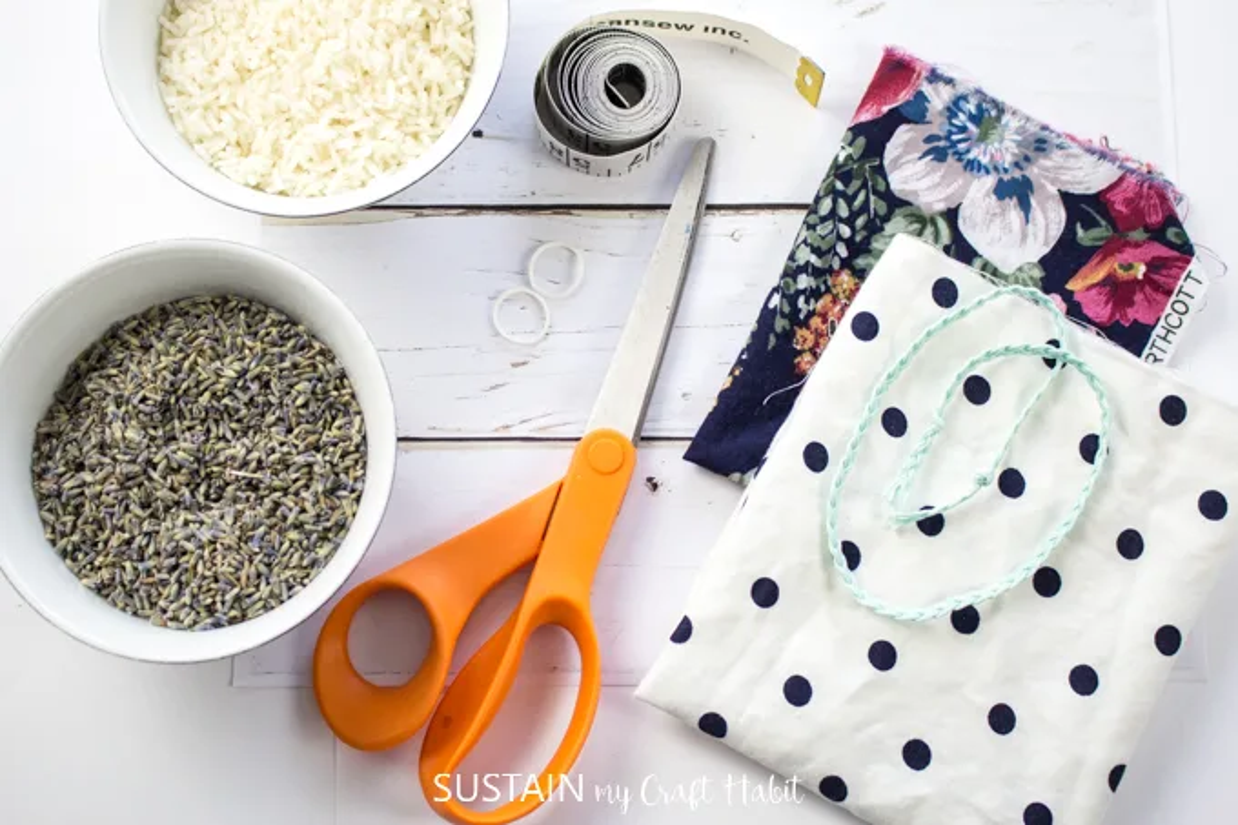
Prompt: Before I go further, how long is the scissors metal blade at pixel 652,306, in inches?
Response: 3.5 in.

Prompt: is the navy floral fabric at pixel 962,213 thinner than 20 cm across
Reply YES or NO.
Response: YES.

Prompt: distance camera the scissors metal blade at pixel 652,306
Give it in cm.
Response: 53.1 cm.

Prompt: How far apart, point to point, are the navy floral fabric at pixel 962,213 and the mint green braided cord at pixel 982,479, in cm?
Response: 8.6 cm.

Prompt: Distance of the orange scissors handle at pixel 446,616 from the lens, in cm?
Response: 50.6 cm.

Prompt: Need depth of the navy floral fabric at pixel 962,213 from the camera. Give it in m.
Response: 0.538 m.

